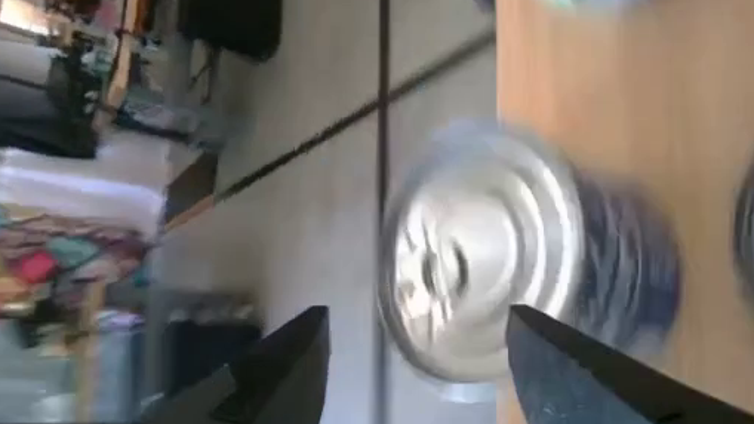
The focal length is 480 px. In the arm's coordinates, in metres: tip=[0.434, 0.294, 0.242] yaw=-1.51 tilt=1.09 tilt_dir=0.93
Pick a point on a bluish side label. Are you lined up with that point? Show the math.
Bluish side label: at (634, 267)
Spot straight below the gripper: (649, 342)
Gap right in the image ≈ 0.011 m, after correcting for the viewing angle (in raw pixels, the point is left of the landing spot)
Gap up in the image ≈ 0.021 m
Image right, in the arm's axes = (cos(yaw), sin(yaw)) = (cos(-1.51), sin(-1.51)) = (0.061, -0.998)
Image up, in the arm's axes = (-sin(yaw), cos(yaw)) = (0.998, 0.061)
Move = gap right * image right + gap up * image up = 0.011 * (0.061, -0.998) + 0.021 * (0.998, 0.061) = (0.022, -0.010) m
Target = tip + move = (0.434, 0.294) + (0.022, -0.010) = (0.456, 0.284) m
Length of the move = sqrt(0.022^2 + (-0.010)^2) = 0.024 m
Lined up (within 0.02 m)? 0.024 >= 0.02, so no
